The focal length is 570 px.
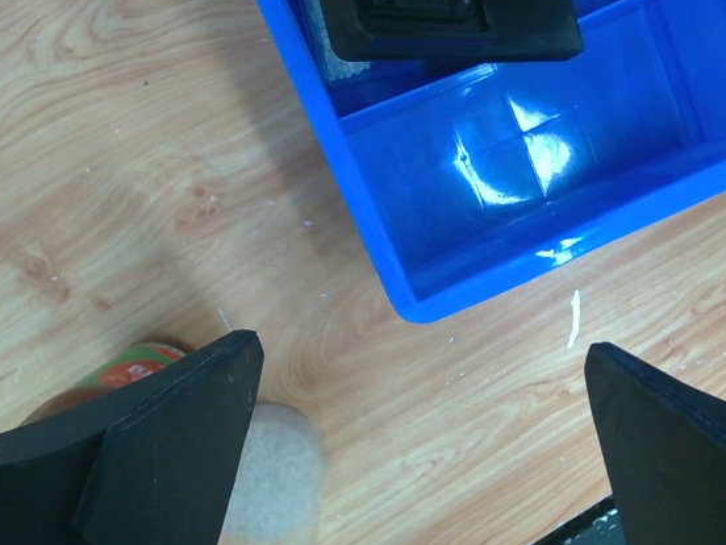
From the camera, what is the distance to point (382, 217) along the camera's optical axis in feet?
1.014

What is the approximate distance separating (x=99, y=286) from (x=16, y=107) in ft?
0.319

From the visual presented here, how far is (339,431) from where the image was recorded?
32.7cm

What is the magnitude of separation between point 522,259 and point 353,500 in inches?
7.33

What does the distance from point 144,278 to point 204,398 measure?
0.217 meters

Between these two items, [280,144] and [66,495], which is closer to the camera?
[66,495]

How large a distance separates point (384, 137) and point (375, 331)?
0.106 m

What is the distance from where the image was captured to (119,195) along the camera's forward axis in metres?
0.308

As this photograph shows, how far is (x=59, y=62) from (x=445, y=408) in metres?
0.272

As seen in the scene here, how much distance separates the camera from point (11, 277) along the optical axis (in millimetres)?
313

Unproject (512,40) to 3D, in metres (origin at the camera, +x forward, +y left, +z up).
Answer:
(0.182, -0.049, 0.076)

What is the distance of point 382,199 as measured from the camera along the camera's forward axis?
1.010 ft

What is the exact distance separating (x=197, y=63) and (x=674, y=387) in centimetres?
27.7

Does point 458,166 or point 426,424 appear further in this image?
point 426,424

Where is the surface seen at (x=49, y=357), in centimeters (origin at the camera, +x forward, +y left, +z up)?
(31.9, 16.5, -4.5)

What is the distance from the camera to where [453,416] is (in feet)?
1.072

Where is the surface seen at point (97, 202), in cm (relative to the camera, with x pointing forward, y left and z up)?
(30.9, 13.6, 3.6)

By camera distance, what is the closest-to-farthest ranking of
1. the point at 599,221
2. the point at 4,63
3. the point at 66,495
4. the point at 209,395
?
the point at 66,495 < the point at 209,395 < the point at 599,221 < the point at 4,63

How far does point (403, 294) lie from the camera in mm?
233

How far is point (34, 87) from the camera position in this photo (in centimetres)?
30.1

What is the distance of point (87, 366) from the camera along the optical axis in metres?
0.320

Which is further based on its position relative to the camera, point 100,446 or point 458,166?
point 458,166

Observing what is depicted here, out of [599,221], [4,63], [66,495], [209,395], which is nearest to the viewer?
[66,495]
